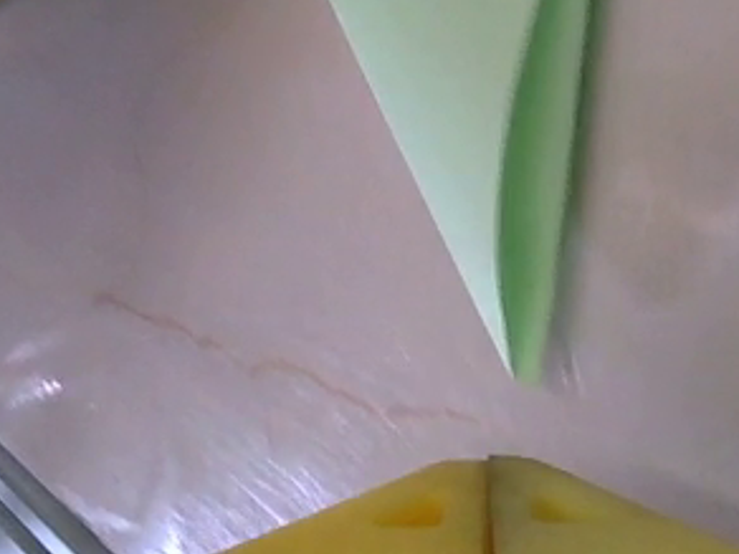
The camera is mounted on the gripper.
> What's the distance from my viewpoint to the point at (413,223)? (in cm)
12.6 cm.
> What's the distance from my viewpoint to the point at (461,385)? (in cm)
12.9 cm.
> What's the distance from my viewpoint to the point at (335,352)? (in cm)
14.7 cm.
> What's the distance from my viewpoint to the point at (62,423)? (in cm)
23.1 cm.
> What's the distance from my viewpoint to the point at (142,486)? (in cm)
21.0 cm.
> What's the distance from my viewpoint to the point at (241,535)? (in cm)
18.6 cm.
